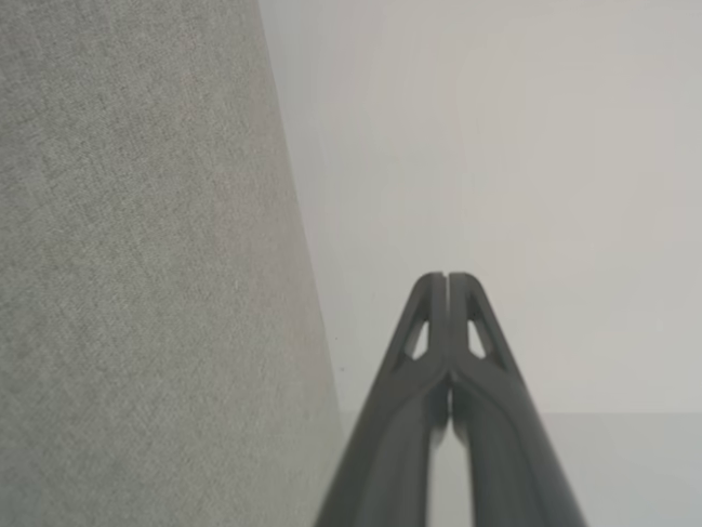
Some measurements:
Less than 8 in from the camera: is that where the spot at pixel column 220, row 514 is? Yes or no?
No
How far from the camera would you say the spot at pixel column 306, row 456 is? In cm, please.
45.8
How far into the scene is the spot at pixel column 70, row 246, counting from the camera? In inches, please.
7.7
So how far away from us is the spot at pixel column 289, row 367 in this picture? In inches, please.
16.7
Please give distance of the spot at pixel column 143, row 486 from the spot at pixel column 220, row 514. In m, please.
0.074
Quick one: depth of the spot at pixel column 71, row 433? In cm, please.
19.9
